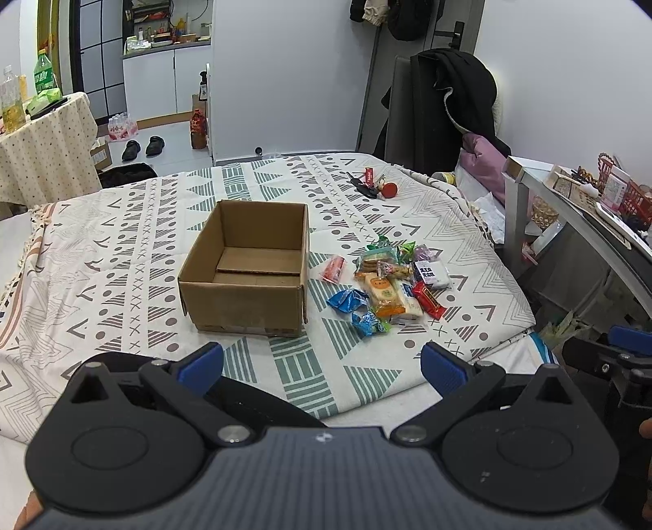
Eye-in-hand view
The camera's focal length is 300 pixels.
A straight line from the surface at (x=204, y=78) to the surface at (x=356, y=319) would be 1859mm long.
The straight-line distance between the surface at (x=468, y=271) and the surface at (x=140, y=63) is 2916mm.
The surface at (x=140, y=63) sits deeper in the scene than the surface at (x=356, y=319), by 1399mm.
